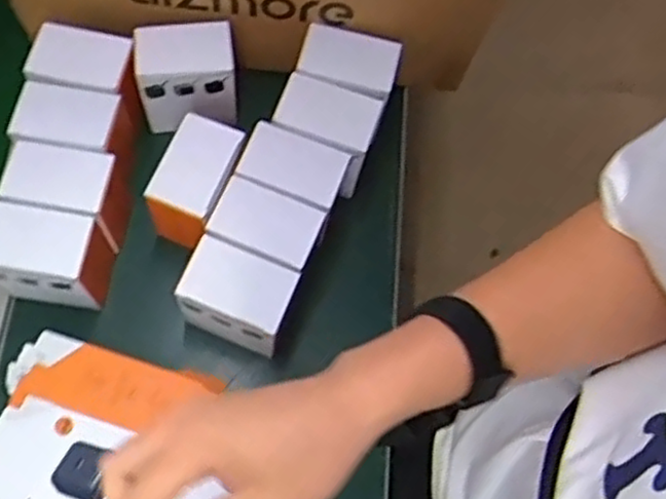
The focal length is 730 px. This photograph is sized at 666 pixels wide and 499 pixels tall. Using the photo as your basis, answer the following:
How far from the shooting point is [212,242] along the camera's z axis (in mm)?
660

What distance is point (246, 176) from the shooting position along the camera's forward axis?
26.90 inches

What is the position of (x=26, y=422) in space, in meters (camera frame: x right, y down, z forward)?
(-0.272, 0.153, 0.638)

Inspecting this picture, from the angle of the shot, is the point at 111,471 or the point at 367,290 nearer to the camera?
the point at 111,471

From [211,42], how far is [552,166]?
123.3cm

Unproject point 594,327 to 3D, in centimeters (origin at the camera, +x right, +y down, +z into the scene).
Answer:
(15.7, 4.6, 46.2)

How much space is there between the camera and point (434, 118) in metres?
1.647

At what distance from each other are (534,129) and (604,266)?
1.285 meters

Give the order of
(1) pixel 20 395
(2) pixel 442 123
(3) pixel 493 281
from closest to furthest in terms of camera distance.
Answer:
(3) pixel 493 281 → (1) pixel 20 395 → (2) pixel 442 123

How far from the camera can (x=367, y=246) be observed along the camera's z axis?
76.6cm

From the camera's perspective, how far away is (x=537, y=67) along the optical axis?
58.06 inches

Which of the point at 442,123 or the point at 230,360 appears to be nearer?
the point at 230,360

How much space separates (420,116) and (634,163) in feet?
4.197

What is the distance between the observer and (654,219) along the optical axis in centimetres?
37.8

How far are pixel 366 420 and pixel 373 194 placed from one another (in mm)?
416

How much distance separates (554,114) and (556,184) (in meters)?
0.276

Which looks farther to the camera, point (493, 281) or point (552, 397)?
point (552, 397)

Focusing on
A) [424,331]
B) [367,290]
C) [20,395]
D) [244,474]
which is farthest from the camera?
[367,290]

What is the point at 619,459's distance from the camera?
36.8cm

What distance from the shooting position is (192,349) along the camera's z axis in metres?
0.767

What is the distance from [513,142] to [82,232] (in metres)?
1.266

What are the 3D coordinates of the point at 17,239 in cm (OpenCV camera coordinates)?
(-28.8, -0.9, 65.0)

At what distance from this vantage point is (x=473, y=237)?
1860 millimetres
